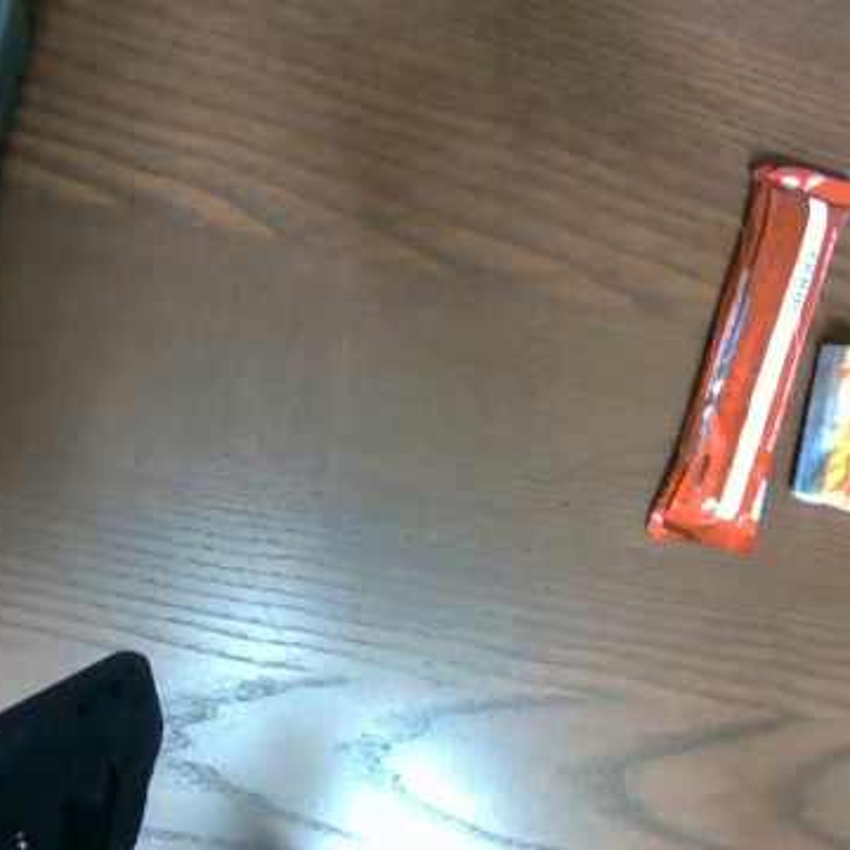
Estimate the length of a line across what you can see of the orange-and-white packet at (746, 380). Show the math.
Physical size ≈ 17.8 cm
Edges: (697, 542), (810, 171)
Apparent size = sqrt((810 - 697)^2 + (542 - 171)^2) = 388 px
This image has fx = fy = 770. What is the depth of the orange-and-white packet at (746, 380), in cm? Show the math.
Depth = focal length * physical size / apparent size = 770 * 17.8 / 388 = 35.3 cm
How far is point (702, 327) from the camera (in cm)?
36.1
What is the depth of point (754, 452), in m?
0.346
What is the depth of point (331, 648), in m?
0.335
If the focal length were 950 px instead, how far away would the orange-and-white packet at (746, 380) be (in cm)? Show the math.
Depth = focal length * physical size / apparent size = 950 * 17.8 / 388 = 43.6 cm
